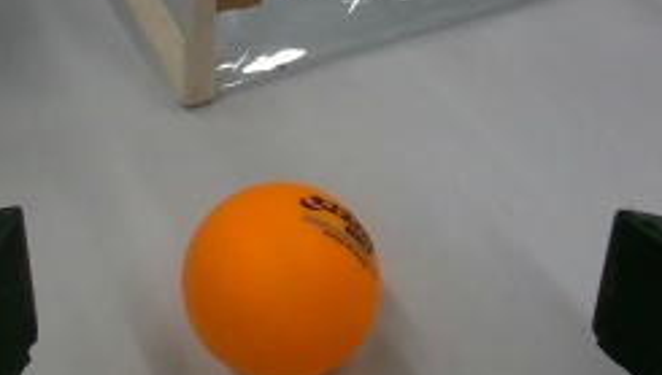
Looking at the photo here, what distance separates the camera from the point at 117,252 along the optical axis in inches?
5.58

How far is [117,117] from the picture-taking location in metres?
0.170

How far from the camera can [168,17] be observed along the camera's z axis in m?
0.187

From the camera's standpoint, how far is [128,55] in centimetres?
18.8

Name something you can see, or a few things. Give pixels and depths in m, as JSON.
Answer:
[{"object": "ball", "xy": [279, 281], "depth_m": 0.102}]

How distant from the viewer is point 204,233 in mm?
112

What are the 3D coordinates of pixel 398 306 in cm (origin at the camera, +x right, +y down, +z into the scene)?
(1.5, 2.8, 14.0)

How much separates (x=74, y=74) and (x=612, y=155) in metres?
0.164

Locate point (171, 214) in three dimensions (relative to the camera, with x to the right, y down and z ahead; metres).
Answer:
(-0.042, 0.007, 0.150)

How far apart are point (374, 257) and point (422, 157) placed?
2.51 inches

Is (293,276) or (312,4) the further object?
(312,4)

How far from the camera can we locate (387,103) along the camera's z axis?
0.183 metres

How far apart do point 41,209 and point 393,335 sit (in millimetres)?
95

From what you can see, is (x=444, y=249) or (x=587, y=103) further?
(x=587, y=103)

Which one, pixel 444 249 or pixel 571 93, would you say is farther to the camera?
pixel 571 93

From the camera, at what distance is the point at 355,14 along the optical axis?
211mm

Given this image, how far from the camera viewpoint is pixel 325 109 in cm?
17.9

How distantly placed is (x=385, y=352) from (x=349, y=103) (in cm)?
8.0
